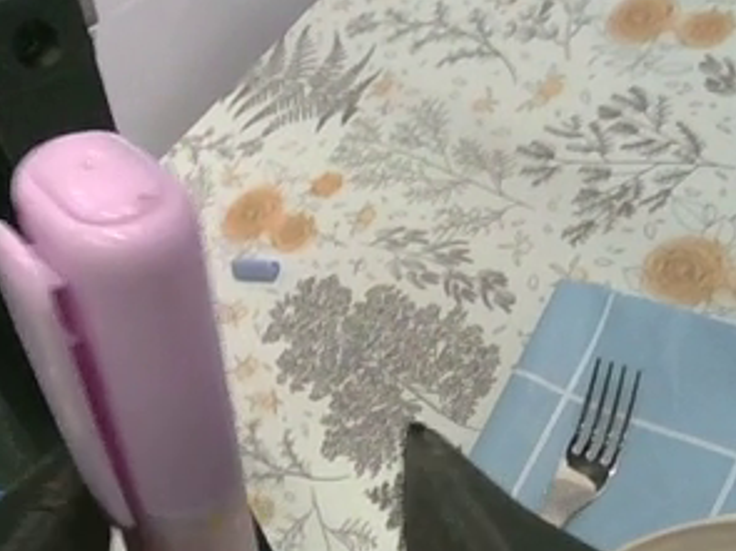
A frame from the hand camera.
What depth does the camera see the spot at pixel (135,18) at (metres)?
about 0.702 m
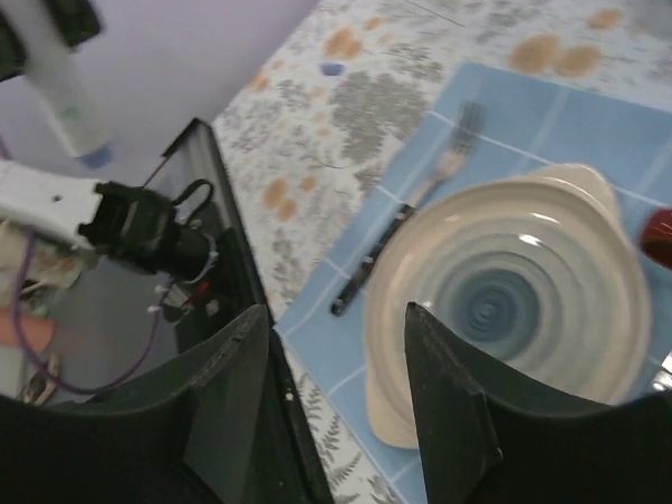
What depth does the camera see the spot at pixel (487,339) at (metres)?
about 0.288 m
